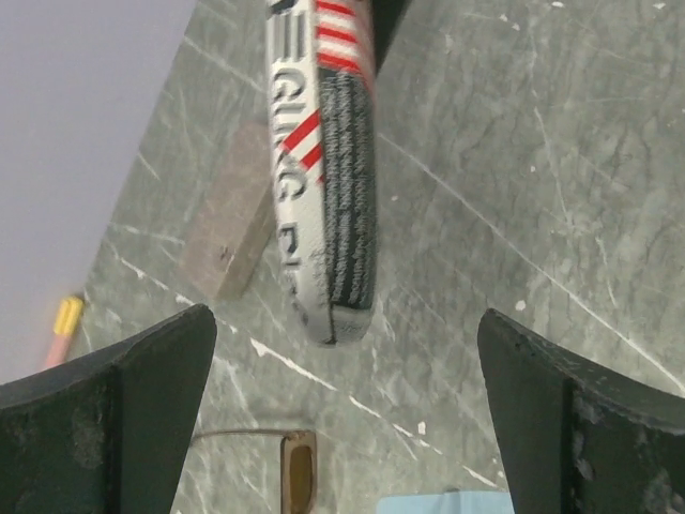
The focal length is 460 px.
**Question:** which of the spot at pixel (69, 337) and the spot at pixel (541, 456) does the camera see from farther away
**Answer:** the spot at pixel (69, 337)

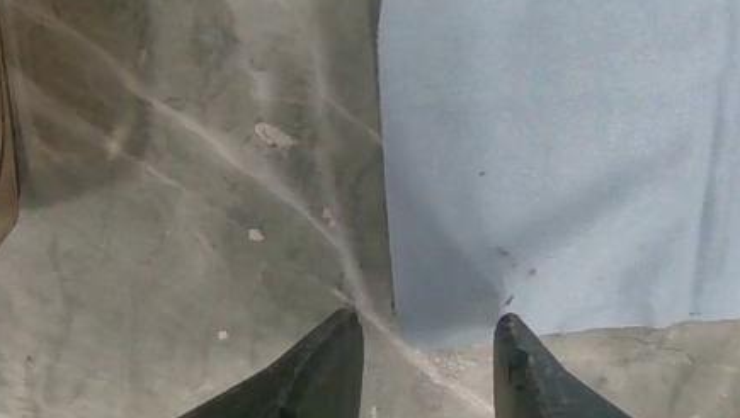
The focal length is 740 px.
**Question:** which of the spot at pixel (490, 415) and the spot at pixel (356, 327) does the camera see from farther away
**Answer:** the spot at pixel (490, 415)

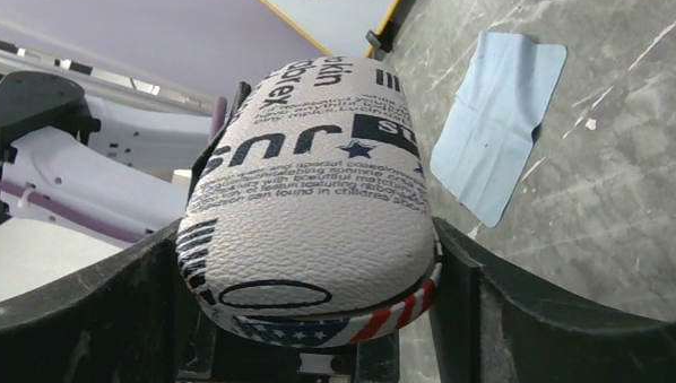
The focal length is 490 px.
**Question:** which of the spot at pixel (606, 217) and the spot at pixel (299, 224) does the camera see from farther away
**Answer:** the spot at pixel (606, 217)

